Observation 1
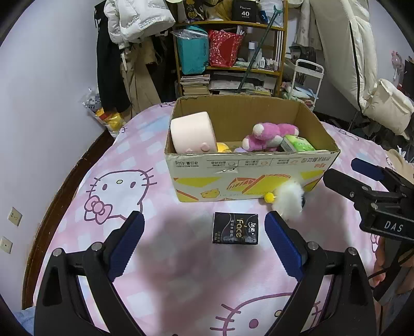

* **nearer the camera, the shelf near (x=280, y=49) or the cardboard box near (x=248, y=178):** the cardboard box
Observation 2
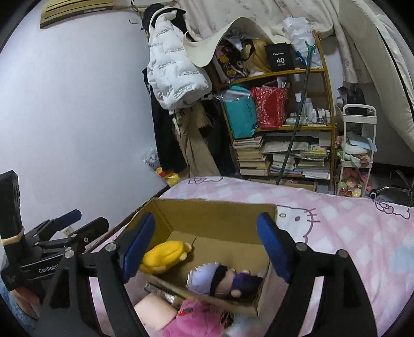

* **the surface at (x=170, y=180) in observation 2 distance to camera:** 121.9cm
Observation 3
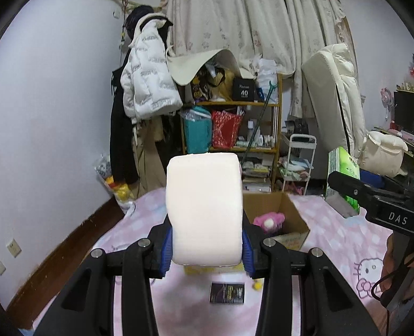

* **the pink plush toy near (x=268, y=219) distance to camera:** 30.0cm
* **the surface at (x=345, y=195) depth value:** 12.0cm
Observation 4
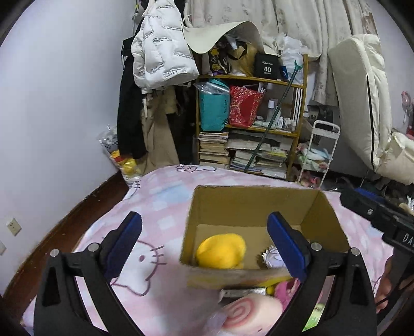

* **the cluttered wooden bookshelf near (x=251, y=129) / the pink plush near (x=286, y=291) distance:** 93.9cm
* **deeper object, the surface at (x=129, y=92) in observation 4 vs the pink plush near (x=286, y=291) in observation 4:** the surface at (x=129, y=92) in observation 4
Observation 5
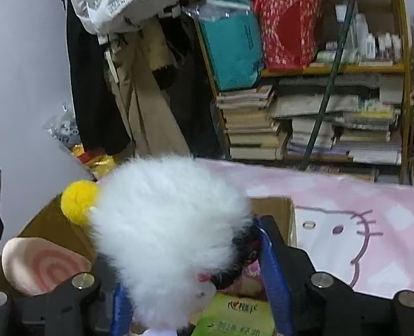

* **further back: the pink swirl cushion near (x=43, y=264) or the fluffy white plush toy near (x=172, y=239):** the pink swirl cushion
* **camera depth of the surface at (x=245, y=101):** 101.0cm
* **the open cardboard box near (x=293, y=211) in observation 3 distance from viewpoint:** 31.7cm
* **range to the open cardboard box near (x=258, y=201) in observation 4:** 27.4cm
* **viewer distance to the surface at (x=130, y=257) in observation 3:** 6.1cm
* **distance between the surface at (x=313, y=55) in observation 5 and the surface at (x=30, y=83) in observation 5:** 107.4cm
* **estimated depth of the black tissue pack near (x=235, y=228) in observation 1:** 20.7cm
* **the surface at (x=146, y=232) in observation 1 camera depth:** 22.0cm
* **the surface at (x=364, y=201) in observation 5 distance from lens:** 34.2cm
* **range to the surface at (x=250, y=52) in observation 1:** 81.0cm
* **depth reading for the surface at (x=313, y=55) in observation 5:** 87.9cm
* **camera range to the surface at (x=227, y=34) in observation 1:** 68.9cm
